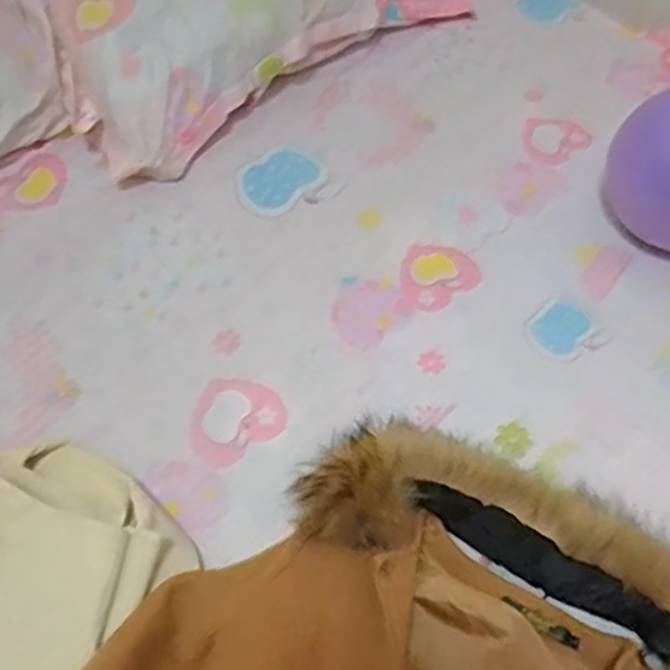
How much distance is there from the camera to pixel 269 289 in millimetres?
898

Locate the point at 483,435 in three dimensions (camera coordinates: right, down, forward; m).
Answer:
(0.157, 0.106, 0.795)

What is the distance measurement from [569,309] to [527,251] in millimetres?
95

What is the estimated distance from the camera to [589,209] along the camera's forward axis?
38.80 inches

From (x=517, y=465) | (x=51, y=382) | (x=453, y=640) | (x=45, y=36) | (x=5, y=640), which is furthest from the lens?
(x=45, y=36)

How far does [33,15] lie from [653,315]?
0.922 metres

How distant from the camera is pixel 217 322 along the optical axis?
0.866 meters

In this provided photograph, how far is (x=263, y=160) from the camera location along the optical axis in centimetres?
103.0

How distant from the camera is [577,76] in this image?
1.143m

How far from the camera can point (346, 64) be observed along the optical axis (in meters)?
1.184

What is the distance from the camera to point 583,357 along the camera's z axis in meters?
0.861

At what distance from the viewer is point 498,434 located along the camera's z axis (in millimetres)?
797

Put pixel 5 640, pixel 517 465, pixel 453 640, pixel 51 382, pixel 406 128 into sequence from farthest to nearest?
pixel 406 128
pixel 51 382
pixel 517 465
pixel 453 640
pixel 5 640

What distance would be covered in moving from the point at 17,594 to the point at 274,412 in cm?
29.5

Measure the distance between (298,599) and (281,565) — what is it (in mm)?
32

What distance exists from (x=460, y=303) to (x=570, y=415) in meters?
0.184

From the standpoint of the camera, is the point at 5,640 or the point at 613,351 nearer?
the point at 5,640

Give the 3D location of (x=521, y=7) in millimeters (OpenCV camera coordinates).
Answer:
(325, -570, 1268)

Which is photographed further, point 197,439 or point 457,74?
point 457,74

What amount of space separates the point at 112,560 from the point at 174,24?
2.277ft

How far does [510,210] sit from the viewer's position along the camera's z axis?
3.204 feet

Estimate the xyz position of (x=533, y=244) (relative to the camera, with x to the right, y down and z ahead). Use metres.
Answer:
(0.253, -0.116, 0.946)

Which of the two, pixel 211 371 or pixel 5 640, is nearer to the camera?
pixel 5 640
